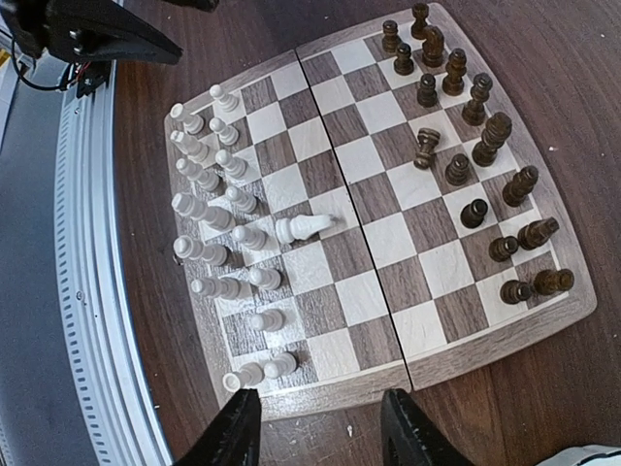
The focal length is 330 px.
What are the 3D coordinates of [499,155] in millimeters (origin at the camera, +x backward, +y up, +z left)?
(-202, 52, -129)

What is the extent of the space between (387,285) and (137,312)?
23.8 centimetres

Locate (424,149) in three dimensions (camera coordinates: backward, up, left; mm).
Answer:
(-208, 54, -73)

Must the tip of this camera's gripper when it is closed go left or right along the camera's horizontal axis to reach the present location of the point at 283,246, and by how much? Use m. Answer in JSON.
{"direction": "left", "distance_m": 0.024}

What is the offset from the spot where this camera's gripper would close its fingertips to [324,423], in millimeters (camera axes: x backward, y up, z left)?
(-129, -92, -5)

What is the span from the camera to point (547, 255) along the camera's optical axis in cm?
18.2

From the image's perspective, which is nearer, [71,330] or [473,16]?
[473,16]

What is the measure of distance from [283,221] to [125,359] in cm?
22.7

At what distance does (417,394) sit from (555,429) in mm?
121

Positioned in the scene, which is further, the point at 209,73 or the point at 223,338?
the point at 209,73

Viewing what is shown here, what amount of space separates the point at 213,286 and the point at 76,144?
1.137ft

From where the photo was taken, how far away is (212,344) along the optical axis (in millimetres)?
231

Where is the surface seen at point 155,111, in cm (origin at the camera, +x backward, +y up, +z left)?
(-33.0, 13.7, 18.3)

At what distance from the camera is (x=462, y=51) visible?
18.1 centimetres

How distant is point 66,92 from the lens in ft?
1.339

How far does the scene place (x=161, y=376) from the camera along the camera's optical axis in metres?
0.264

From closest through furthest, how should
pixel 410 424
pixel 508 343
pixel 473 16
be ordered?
1. pixel 410 424
2. pixel 508 343
3. pixel 473 16

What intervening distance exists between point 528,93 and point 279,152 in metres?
0.220

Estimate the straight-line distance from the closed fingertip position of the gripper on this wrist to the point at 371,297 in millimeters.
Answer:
121

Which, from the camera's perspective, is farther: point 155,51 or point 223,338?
point 223,338

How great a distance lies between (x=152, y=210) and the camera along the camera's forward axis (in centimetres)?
30.1

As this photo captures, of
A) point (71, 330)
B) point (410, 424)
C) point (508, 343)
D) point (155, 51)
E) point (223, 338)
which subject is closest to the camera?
point (410, 424)

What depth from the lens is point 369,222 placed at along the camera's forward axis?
21.7cm

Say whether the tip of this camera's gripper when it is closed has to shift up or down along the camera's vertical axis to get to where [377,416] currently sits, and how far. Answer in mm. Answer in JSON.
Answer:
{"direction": "down", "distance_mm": 82}

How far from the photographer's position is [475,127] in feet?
0.690

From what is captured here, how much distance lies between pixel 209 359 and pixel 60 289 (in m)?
0.254

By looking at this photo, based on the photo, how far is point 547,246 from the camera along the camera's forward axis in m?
0.183
